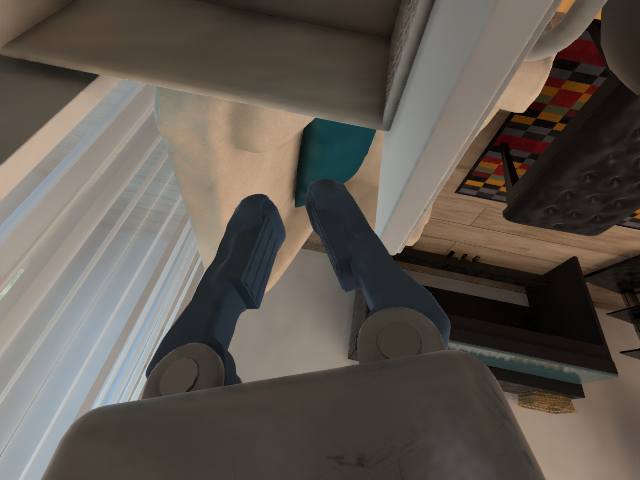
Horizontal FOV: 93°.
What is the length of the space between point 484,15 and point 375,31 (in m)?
0.277

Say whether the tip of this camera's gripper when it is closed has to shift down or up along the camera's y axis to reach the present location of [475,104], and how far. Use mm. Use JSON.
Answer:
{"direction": "up", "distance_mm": 41}

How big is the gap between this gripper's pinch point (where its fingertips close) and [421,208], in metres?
0.085

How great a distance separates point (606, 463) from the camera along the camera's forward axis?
1.847 metres

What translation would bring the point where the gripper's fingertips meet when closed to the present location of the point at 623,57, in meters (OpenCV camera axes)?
(0.154, -0.075, 0.022)

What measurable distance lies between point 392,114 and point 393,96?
1.5cm

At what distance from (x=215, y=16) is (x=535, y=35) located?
0.330 meters

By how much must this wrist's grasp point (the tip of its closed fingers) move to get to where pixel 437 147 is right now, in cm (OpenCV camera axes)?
(6.4, -3.0, 1.5)

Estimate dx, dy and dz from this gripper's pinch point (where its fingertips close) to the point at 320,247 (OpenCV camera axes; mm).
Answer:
(14, 73, 2339)

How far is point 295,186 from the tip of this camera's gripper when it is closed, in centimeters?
94.2

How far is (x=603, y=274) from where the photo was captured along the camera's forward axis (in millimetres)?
2013

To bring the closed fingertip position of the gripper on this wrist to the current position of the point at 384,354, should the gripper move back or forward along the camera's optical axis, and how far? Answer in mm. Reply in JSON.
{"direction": "back", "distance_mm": 60}

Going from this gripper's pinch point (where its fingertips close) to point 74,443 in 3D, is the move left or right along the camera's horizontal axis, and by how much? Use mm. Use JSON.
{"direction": "left", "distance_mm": 29}

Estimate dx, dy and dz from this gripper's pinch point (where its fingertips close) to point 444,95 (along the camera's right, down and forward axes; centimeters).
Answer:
(6.0, -4.6, 0.0)

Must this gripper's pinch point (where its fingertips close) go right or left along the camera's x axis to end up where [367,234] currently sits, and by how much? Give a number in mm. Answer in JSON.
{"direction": "right", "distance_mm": 25}

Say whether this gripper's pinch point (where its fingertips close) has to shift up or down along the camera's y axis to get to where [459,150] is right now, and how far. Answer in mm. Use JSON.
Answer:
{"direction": "up", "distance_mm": 28}

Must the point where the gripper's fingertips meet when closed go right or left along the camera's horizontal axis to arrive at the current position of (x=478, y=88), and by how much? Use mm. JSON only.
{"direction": "right", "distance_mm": 70}

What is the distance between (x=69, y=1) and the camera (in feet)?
0.989

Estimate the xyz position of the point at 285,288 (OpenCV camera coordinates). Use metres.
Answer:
(-0.257, 0.361, 2.253)

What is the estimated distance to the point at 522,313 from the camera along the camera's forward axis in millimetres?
2269
